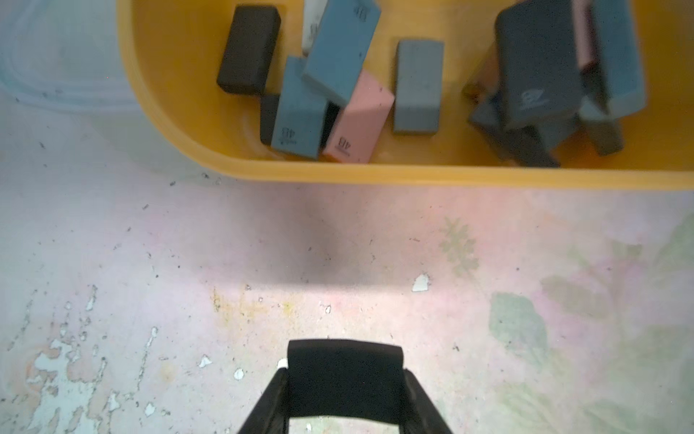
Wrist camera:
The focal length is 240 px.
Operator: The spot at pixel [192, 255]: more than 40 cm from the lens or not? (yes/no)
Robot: no
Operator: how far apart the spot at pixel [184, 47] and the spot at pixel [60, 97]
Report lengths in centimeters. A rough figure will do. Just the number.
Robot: 11
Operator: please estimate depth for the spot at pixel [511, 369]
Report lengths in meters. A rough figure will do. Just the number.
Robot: 0.15
